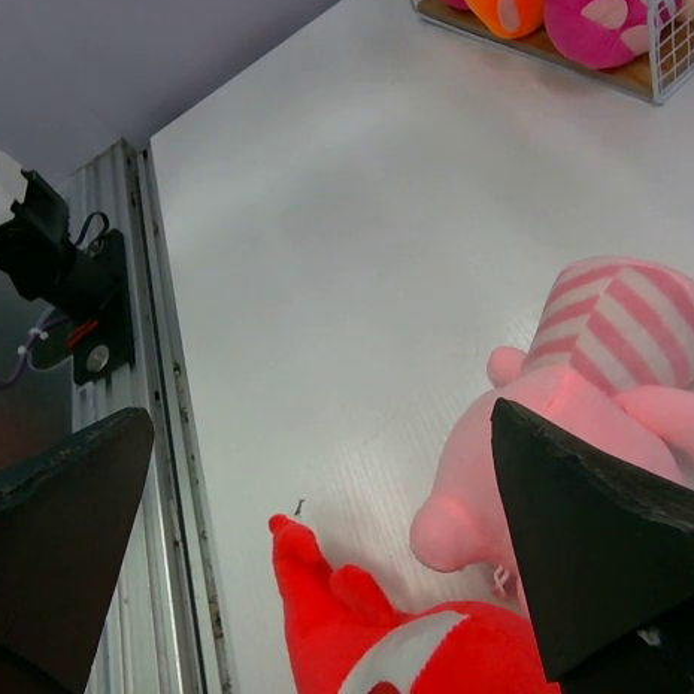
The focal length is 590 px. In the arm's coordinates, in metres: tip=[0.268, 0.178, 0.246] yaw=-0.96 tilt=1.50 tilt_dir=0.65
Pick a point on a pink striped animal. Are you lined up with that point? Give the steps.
Pink striped animal: pixel (630, 329)
Where the gripper would land if lowered straight down: (488, 575)
Offset right in the image ≈ 0.093 m
Offset up in the image ≈ 0.097 m
Image right, in the arm's axes = (cos(yaw), sin(yaw)) = (cos(-0.96), sin(-0.96)) = (0.574, -0.819)
Image up, in the arm's axes = (-sin(yaw), cos(yaw)) = (0.819, 0.574)
Move = offset right × image right + offset up × image up = 0.093 × (0.574, -0.819) + 0.097 × (0.819, 0.574) = (0.133, -0.020) m
New position = tip + move = (0.268, 0.178) + (0.133, -0.020) = (0.401, 0.158) m
Distance to move = √(0.133² + (-0.020)²) = 0.134 m
Lined up (within 0.02 m)? 0.134 ≥ 0.02, so no
